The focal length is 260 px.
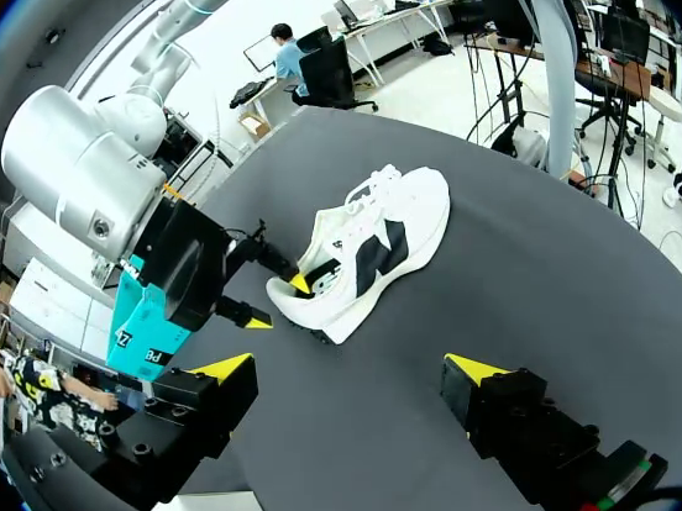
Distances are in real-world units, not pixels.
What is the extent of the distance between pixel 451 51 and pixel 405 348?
150.03 inches

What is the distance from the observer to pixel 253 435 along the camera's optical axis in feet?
1.050

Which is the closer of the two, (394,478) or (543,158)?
(394,478)

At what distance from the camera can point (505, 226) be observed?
30.2 cm

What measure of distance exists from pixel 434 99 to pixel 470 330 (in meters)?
2.359

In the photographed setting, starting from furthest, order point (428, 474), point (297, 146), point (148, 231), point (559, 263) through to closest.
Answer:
point (297, 146)
point (559, 263)
point (428, 474)
point (148, 231)

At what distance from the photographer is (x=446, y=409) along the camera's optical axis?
0.755ft

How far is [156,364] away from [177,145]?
2497mm

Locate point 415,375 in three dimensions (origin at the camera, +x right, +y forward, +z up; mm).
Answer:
(85, 268, -138)

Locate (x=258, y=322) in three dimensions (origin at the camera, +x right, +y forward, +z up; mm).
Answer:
(-103, 308, -84)

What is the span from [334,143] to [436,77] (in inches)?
96.81

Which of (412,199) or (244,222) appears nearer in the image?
(412,199)

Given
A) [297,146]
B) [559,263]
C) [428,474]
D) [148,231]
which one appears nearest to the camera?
[148,231]

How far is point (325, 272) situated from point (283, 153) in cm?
57.6

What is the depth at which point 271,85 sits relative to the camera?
7.106ft

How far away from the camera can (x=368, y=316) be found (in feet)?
1.117

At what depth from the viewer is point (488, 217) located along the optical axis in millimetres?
322

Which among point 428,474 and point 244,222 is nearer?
point 428,474

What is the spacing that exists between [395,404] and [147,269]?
291 millimetres

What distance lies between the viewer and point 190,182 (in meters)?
2.894

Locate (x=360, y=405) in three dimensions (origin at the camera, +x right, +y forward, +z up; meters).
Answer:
(0.022, 0.280, -0.182)

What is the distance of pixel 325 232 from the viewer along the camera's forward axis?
0.332 meters

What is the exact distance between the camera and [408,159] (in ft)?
1.531
